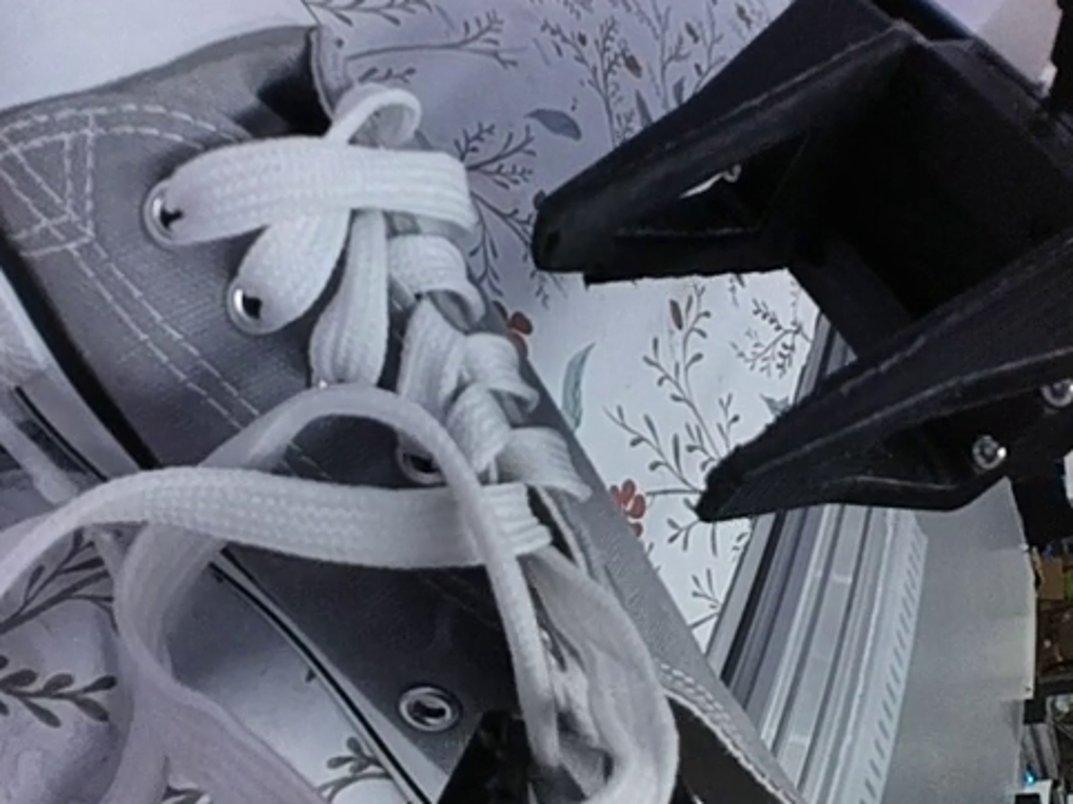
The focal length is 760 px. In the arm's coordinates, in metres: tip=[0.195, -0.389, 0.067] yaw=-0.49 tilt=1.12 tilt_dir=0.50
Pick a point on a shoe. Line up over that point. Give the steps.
Shoe: at (183, 259)
Where the gripper would land: (325, 707)
Gap right in the image ≈ -0.055 m
Gap up in the image ≈ 0.056 m
Image right, in the arm's axes = (cos(yaw), sin(yaw)) = (cos(-0.49), sin(-0.49)) = (0.882, -0.471)
Image up, in the arm's axes = (-sin(yaw), cos(yaw)) = (0.471, 0.882)
Move = gap right × image right + gap up × image up = -0.055 × (0.882, -0.471) + 0.056 × (0.471, 0.882) = (-0.022, 0.075) m
Goal = tip + move = (0.195, -0.389) + (-0.022, 0.075) = (0.173, -0.314) m
Distance to move = √((-0.022)² + 0.075²) = 0.078 m
Lined up before the move (within 0.02 m)? 0.078 ≥ 0.02, so no
